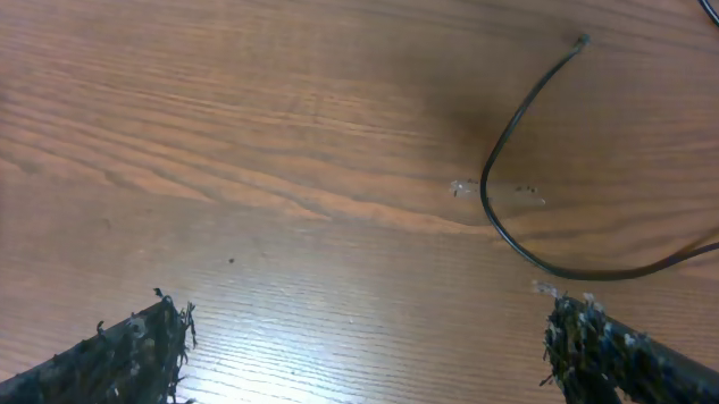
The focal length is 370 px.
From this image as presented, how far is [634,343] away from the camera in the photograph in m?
0.07

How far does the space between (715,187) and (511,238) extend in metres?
0.18

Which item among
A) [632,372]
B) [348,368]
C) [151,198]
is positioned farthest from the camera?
[151,198]

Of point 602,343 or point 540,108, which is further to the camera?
point 540,108

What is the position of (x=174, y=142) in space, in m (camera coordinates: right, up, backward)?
(-0.168, 0.054, -0.332)

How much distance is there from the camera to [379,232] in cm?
31.8

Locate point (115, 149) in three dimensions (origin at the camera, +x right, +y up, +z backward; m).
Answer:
(-0.223, 0.048, -0.332)

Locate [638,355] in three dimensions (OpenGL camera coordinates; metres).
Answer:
(0.050, -0.028, -0.066)

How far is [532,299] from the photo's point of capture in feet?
1.01

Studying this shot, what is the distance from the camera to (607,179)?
0.32 metres

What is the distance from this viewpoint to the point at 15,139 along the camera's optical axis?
33.6 cm

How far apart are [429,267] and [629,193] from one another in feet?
0.61

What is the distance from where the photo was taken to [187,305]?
1.031 feet

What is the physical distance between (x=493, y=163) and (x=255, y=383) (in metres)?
0.28

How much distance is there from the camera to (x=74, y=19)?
34.9 centimetres

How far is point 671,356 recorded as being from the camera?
0.211 feet

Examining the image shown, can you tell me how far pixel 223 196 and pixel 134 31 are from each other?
18.6 centimetres

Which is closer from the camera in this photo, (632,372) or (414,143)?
(632,372)

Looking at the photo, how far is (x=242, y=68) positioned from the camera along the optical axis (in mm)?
339

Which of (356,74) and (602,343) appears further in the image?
(356,74)

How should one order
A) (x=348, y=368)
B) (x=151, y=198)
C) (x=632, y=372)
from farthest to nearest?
(x=151, y=198) → (x=348, y=368) → (x=632, y=372)

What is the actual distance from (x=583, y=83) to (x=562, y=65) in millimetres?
24

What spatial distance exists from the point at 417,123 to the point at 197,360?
0.915 feet
